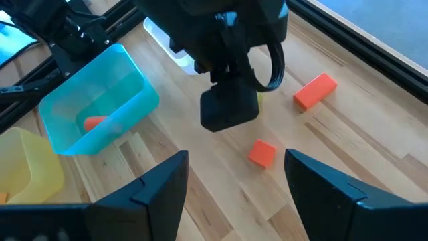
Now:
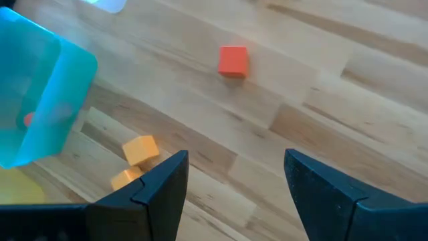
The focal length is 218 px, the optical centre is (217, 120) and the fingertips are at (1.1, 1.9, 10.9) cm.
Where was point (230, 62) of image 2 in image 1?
[259, 154]
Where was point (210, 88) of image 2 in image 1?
[235, 164]
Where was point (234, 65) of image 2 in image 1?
[261, 158]
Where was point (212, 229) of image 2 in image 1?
out of view
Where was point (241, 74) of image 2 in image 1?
[263, 166]
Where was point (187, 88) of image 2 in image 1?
[217, 155]
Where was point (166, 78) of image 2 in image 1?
[205, 140]
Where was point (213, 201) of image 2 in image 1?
out of view
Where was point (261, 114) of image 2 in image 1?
[267, 205]
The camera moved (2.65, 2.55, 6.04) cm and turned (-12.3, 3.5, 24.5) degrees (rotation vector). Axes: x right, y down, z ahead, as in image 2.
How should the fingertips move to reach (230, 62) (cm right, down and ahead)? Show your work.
In image 1: (259, 154)
Lens distortion: small
Without the rotation = (259, 154) rotated by (12.3, -3.5, -24.5) degrees = (246, 91)
Shift in y = 91 - 62 = 29 px
Pixels from centre = 91 - 120 = -29 px
Depth = (focal length · move down - pixels from centre · move ahead) / shift = (218 · 2.55 - (-29) · 6.04) / 29 = (555.9 - (-175.16)) / 29 = 731.06 / 29 = 25.2 cm
Right of the camera = (x - centre x) · depth / focal length = (230 - 217) · 25.2 / 218 = 1.5 cm
Down from the camera = (y - centre y) · depth / focal length = (62 - 120) · 25.2 / 218 = -6.7 cm
From the fingertips = (right, down, depth) - fingertips = (1.5, -6.7, 25.2) - (1.1, 1.9, 10.9) = (0.4, -8.6, 14.3) cm
Between the fingers? no
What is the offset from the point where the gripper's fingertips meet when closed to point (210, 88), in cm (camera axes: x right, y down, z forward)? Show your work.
In image 1: (235, 164)
Lens distortion: small
Without the rotation = (235, 164) rotated by (12.3, -3.5, -24.5) degrees = (228, 110)
Shift in y = 110 - 88 = 22 px
Pixels from centre = 110 - 120 = -10 px
Depth = (focal length · move down - pixels from centre · move ahead) / shift = (218 · 2.55 - (-10) · 6.04) / 22 = (555.9 - (-60.4)) / 22 = 616.3 / 22 = 28.0 cm
Right of the camera = (x - centre x) · depth / focal length = (210 - 217) · 28.0 / 218 = -0.9 cm
Down from the camera = (y - centre y) · depth / focal length = (88 - 120) · 28.0 / 218 = -4.1 cm
From the fingertips = (right, down, depth) - fingertips = (-0.9, -4.1, 28.0) - (1.1, 1.9, 10.9) = (-2.0, -6.0, 17.1) cm
Between the fingers? no
